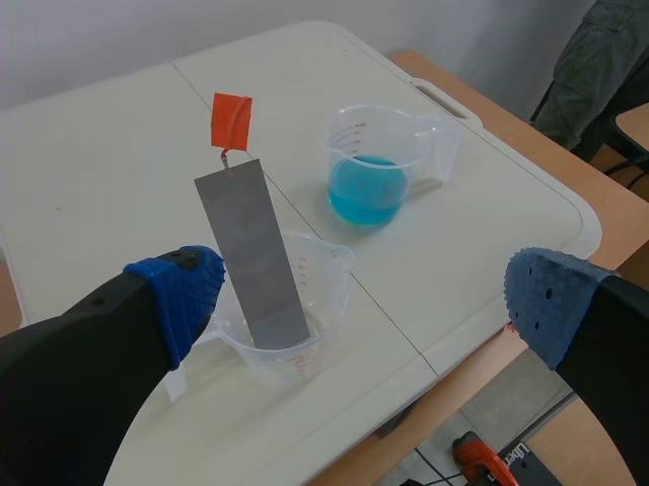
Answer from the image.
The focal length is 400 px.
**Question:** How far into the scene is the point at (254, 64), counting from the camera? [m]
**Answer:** 0.558

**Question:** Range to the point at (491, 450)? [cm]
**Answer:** 45.5

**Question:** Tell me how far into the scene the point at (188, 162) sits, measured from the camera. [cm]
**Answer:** 44.2

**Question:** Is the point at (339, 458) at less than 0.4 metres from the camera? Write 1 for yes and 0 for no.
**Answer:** 1

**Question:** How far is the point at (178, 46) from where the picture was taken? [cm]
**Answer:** 68.8

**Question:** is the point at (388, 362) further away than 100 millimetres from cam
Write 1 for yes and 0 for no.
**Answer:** 1

